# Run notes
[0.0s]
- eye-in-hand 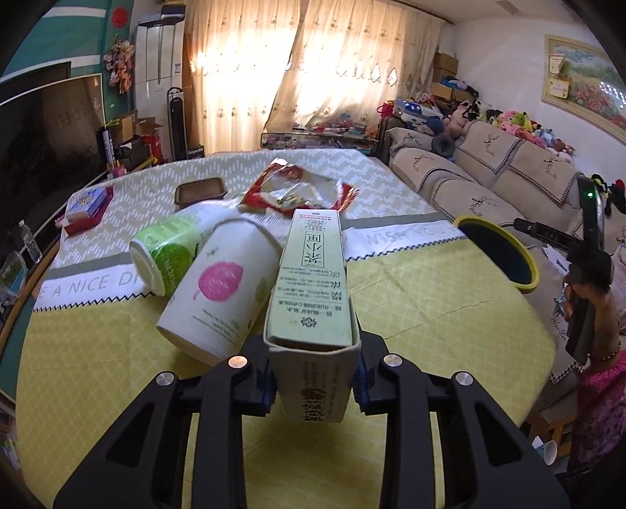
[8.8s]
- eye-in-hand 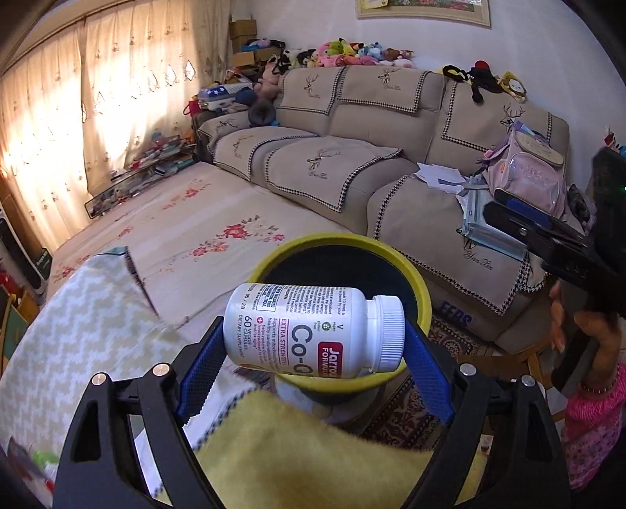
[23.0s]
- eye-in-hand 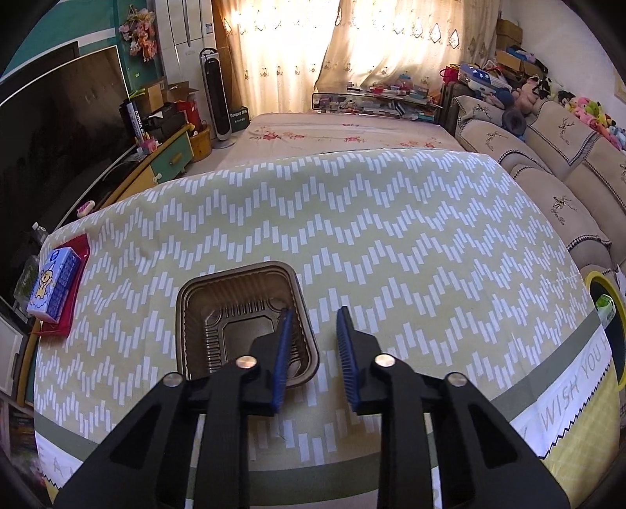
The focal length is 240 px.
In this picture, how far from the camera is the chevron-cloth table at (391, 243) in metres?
0.17

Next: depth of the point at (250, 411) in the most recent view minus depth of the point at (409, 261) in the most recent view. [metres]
-0.09

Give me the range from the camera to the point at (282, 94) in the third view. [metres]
2.09

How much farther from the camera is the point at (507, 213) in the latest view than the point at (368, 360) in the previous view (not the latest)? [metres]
0.09

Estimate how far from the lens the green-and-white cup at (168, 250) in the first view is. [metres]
0.16

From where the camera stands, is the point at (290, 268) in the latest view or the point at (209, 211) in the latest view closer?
point at (290, 268) in the latest view

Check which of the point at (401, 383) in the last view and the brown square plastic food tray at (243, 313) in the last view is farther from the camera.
brown square plastic food tray at (243, 313) in the last view

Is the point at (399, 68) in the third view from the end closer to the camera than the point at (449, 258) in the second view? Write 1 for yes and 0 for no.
0

